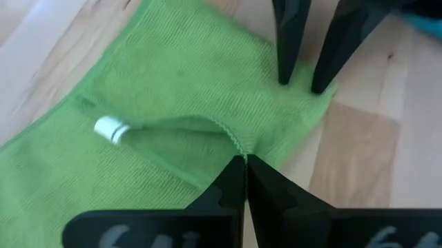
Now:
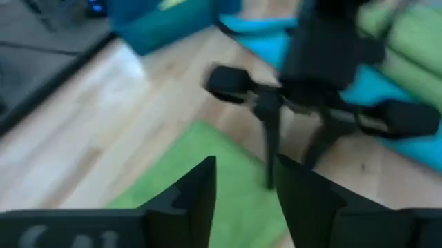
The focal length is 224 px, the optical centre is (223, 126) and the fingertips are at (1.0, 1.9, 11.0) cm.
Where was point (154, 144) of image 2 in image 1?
[87, 28]
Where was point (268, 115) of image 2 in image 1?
out of view
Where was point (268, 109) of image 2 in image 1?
out of view
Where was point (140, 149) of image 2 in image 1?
[66, 36]
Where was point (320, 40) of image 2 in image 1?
out of view
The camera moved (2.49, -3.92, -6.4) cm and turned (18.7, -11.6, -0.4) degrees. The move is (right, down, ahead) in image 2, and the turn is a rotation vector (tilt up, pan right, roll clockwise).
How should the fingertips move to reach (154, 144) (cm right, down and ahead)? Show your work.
Same point in image 1: (87, 28)
Lens distortion: small
Corrected for the turn = (87, 28) rotated by (-18.7, 11.6, 0.4) degrees = (151, 111)
Shift in y = 111 - 144 = -33 px
Pixels from centre = 111 - 126 = -15 px
Depth = (focal length × move down - pixels from centre × move ahead) / shift = (224 × (-3.92) - (-15) × (-6.4)) / (-33) = (-878.08 - 96) / (-33) = -974.08 / (-33) = 29.5 cm
Right of the camera = (x - centre x) × depth / focal length = (154 - 223) × 29.5 / 224 = -9.1 cm
Down from the camera = (y - centre y) × depth / focal length = (144 - 126) × 29.5 / 224 = 2.4 cm
From the fingertips = (right, down, depth) - fingertips = (-9.1, 2.4, 29.5) - (1.0, 1.9, 11.0) = (-10.1, 0.5, 18.5) cm
Would the fingertips close on that exact spot? no
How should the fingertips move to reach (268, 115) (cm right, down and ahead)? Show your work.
Same point in image 1: out of view, so can't triangulate
Depth ≈ 18.8 cm
Right of the camera = (x - centre x) × depth / focal length = (268 - 223) × 18.8 / 224 = 3.8 cm
Down from the camera = (y - centre y) × depth / focal length = (115 - 126) × 18.8 / 224 = -0.9 cm
From the fingertips = (right, down, depth) - fingertips = (3.8, -0.9, 18.8) - (1.0, 1.9, 11.0) = (2.8, -2.8, 7.8) cm
Would the fingertips close on that exact spot? no
